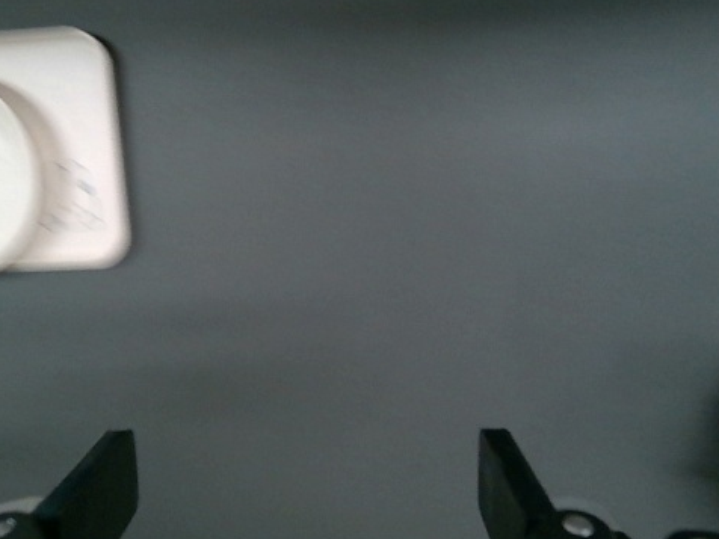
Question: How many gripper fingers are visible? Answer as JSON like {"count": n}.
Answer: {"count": 2}

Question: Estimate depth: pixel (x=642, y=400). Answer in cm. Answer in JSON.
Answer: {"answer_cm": 56.0}

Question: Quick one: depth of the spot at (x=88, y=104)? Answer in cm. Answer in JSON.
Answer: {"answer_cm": 52.5}

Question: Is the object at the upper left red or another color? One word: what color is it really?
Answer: White

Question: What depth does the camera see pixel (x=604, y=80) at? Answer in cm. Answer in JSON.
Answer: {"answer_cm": 50.7}

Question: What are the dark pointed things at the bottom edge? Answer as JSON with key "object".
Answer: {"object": "gripper fingers"}

